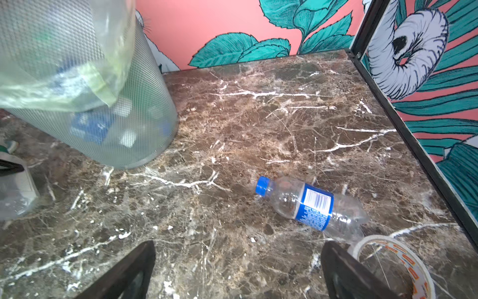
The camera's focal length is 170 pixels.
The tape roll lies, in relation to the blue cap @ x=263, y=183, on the right side of it in the image.
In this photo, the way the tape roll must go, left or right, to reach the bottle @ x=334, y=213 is left.
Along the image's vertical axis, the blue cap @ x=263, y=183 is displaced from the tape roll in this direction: up.
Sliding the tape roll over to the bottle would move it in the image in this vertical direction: up.
